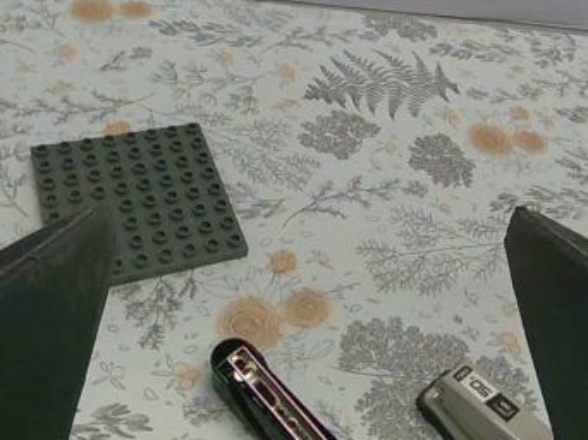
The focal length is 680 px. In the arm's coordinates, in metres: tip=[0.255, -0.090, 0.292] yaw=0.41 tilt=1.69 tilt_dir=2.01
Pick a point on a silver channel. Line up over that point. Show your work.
Silver channel: at (298, 439)
Spot straight below the gripper: below the image
Offset right in the image ~ 0.042 m
Offset up in the image ~ 0.059 m
Image right, in the arm's axes = (cos(yaw), sin(yaw)) = (cos(0.41), sin(0.41)) = (0.917, 0.399)
Image up, in the arm's axes = (-sin(yaw), cos(yaw)) = (-0.399, 0.917)
Move = offset right * image right + offset up * image up = 0.042 * (0.917, 0.399) + 0.059 * (-0.399, 0.917) = (0.015, 0.071) m
Target = tip + move = (0.255, -0.090) + (0.015, 0.071) = (0.270, -0.019) m
Distance to move = sqrt(0.015**2 + 0.071**2) = 0.073 m
Lined up already (within 0.02 m)? 0.073 >= 0.02, so no
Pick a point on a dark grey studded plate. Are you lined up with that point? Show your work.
Dark grey studded plate: at (138, 198)
Spot straight below the gripper: below the image
Offset right in the image ~ -0.075 m
Offset up in the image ~ 0.223 m
Image right, in the arm's axes = (cos(yaw), sin(yaw)) = (cos(0.41), sin(0.41)) = (0.917, 0.399)
Image up, in the arm's axes = (-sin(yaw), cos(yaw)) = (-0.399, 0.917)
Move = offset right * image right + offset up * image up = -0.075 * (0.917, 0.399) + 0.223 * (-0.399, 0.917) = (-0.158, 0.175) m
Target = tip + move = (0.255, -0.090) + (-0.158, 0.175) = (0.097, 0.085) m
Distance to move = sqrt((-0.158)**2 + 0.175**2) = 0.236 m
Lined up (within 0.02 m)? 0.236 >= 0.02, so no
